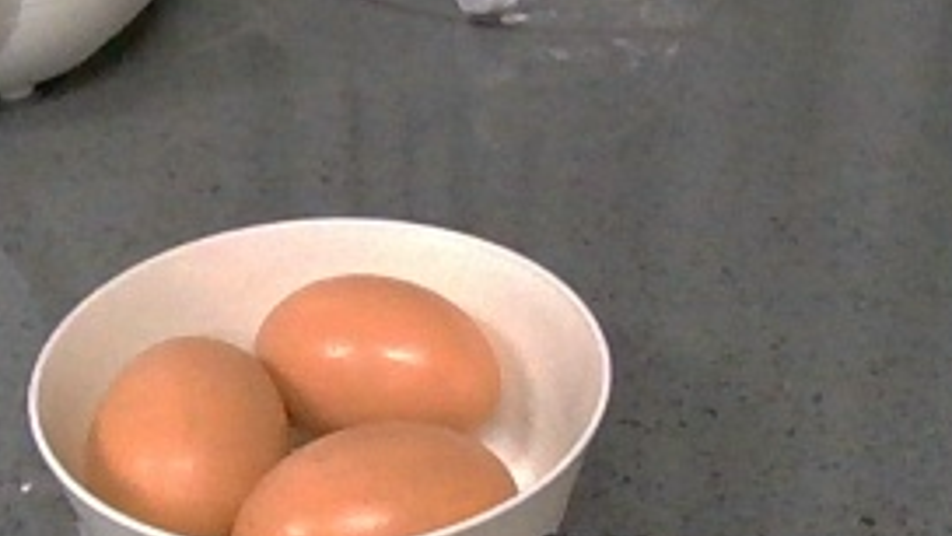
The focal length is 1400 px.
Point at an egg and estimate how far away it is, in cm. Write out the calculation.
Location: (362, 348)
Edge pixels: (257, 352), (495, 352)
Apparent size = 495 − 257 = 238 px
Actual size ≈ 5.4 cm
Depth = focal length × actual size / apparent size = 1400 × 5.4 / 238 = 31.8 cm
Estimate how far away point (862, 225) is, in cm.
43.7
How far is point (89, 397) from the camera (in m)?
0.30
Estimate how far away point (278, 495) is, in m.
0.26
